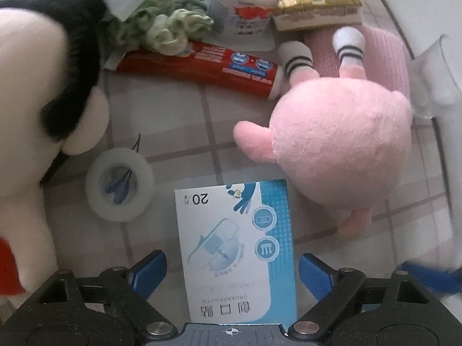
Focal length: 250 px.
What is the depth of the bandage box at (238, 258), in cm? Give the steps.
Physical size ~ 5.6 cm
Endpoints: (182, 264), (293, 253)
Size in the image = sqrt((293 - 182)**2 + (264 - 253)**2) = 112 px
Depth = focal length * physical size / size in the image = 250 * 5.6 / 112 = 12.5 cm
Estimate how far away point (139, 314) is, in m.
0.07
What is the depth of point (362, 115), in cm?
10.7
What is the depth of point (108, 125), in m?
0.15
